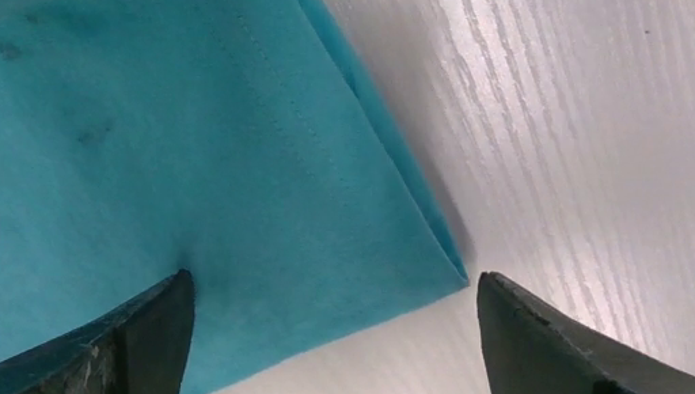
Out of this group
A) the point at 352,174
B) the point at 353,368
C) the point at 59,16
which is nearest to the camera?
the point at 59,16

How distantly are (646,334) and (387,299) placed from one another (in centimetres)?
8.0

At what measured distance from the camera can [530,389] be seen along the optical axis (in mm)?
106

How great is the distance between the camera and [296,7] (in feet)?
0.407

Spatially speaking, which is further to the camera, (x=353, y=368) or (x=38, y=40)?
(x=353, y=368)

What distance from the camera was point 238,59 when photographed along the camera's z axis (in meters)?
0.128

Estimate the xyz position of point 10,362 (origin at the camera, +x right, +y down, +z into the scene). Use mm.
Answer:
(-52, 26, 90)

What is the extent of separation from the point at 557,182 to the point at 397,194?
0.041 meters

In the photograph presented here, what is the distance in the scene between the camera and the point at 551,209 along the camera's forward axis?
0.493 ft

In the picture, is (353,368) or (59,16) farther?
(353,368)

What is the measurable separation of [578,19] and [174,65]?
0.090 metres

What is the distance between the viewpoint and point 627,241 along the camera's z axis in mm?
157

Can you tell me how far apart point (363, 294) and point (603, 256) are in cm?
6.6

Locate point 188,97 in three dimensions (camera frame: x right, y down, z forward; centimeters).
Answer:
(-3.5, -2.2, 13.0)

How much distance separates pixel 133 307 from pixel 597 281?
121 millimetres

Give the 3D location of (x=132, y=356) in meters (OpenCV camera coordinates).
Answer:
(-0.038, 0.028, 0.104)

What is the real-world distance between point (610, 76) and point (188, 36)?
9.6 centimetres

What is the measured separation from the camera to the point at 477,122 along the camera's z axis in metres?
0.138

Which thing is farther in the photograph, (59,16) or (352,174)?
(352,174)

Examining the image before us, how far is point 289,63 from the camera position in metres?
0.129

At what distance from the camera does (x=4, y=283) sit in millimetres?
146

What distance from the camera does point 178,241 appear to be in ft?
0.476

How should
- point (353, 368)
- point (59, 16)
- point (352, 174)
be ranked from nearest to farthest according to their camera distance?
point (59, 16) < point (352, 174) < point (353, 368)
